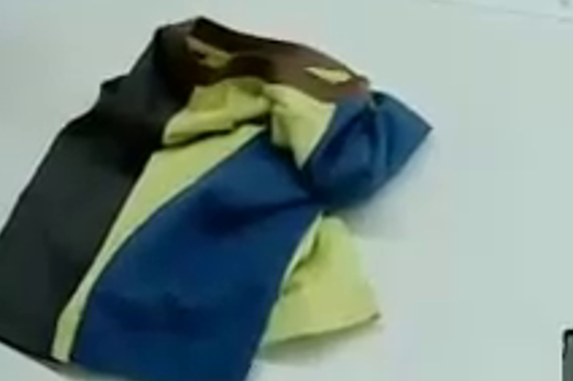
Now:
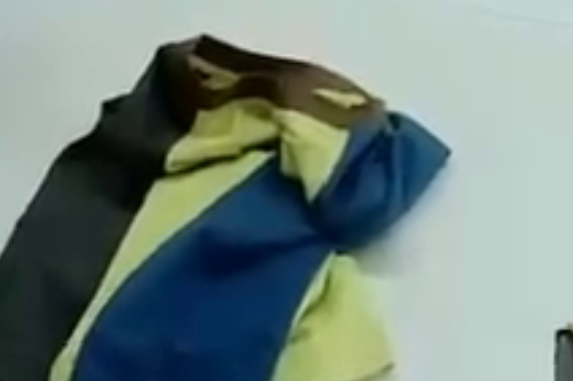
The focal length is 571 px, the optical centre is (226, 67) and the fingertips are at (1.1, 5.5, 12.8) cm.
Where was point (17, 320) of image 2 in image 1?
[21, 282]
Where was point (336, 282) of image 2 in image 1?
[325, 240]
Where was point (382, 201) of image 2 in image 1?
[367, 168]
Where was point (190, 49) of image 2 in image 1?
[187, 31]
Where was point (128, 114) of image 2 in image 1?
[127, 91]
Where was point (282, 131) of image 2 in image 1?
[273, 104]
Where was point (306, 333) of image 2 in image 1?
[297, 286]
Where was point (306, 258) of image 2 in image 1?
[296, 218]
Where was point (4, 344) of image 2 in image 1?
[8, 304]
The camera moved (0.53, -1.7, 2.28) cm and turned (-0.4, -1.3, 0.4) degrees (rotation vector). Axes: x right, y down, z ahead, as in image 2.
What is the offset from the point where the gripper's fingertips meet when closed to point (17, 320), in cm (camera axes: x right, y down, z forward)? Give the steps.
In image 1: (21, 282)
Lens distortion: too large to triangulate
Depth by eye ~ 28.7 cm
Right of the camera ~ -11.9 cm
Down from the camera ~ 14.4 cm
From the fingertips = (right, down, depth) - fingertips = (-11.9, 14.4, 28.7) - (1.1, 5.5, 12.8) = (-13.0, 8.9, 15.9) cm
If I closed now, would that point be between the fingertips? no
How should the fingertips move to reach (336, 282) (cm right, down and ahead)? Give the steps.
In image 1: (325, 240)
Lens distortion: too large to triangulate
Depth by eye ~ 27.3 cm
Right of the camera ~ 5.6 cm
Down from the camera ~ 11.0 cm
From the fingertips = (right, down, depth) - fingertips = (5.6, 11.0, 27.3) - (1.1, 5.5, 12.8) = (4.5, 5.5, 14.5) cm
If I closed now, would that point be between the fingertips? no
